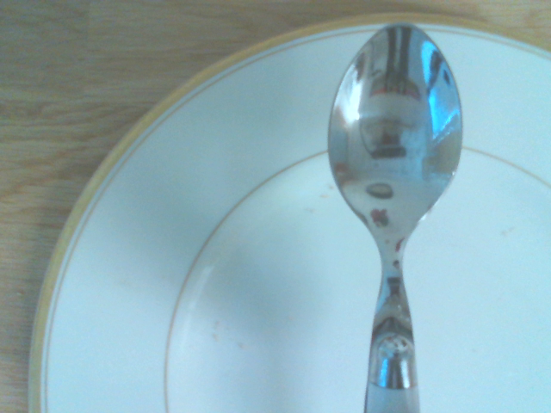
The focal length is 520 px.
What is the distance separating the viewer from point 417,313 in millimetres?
190

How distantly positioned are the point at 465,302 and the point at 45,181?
0.545 feet

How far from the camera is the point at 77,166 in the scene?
0.207 m

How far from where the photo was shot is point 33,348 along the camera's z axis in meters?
0.176

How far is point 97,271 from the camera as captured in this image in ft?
0.585

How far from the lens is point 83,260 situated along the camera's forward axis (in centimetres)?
17.8

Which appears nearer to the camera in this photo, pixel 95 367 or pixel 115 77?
pixel 95 367

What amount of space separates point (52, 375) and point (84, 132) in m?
0.091

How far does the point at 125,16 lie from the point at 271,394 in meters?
0.156

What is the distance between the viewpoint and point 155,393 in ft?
0.586

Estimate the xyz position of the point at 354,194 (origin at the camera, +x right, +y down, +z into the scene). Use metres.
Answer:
(0.023, -0.002, 0.153)

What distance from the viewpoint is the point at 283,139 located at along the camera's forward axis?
0.186 metres

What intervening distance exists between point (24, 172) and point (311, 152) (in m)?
0.114

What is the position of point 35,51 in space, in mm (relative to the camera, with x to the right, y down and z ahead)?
(-97, -61, 212)

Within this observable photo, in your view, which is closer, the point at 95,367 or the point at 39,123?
the point at 95,367

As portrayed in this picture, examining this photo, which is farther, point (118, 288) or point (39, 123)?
point (39, 123)

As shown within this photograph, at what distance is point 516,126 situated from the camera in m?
0.185

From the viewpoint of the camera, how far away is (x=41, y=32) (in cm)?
21.2

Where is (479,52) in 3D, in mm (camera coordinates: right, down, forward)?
(70, -52, 182)

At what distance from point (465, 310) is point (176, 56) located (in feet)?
0.480
